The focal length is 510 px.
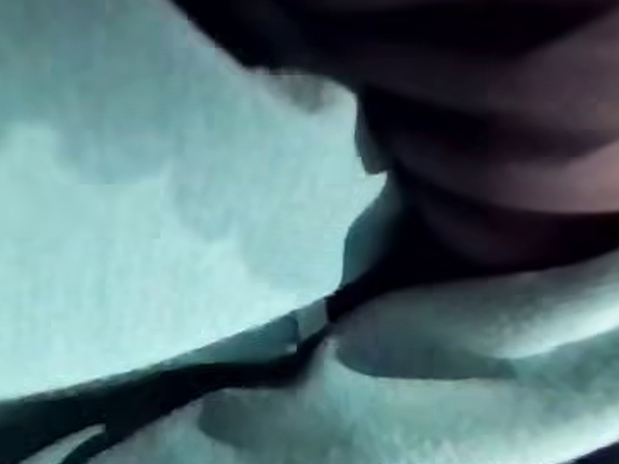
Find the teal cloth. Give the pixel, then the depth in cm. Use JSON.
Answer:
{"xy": [67, 285], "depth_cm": 8.2}

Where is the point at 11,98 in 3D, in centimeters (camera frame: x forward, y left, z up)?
(7.3, 4.2, 1.9)

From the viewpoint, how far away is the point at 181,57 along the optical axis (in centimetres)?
8.0

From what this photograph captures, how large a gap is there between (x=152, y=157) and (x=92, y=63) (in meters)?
0.015

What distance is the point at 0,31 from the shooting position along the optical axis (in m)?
0.072

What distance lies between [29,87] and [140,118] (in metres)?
0.015

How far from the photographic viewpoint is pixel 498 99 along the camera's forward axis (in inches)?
2.74

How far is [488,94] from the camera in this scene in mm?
70

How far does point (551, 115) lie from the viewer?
7.0cm

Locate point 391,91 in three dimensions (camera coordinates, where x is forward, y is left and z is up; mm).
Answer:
(78, -12, 20)

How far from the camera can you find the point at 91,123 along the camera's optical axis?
7.7 cm

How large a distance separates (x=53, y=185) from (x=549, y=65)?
0.230ft

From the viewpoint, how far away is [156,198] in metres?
0.083

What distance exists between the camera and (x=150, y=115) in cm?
8.0
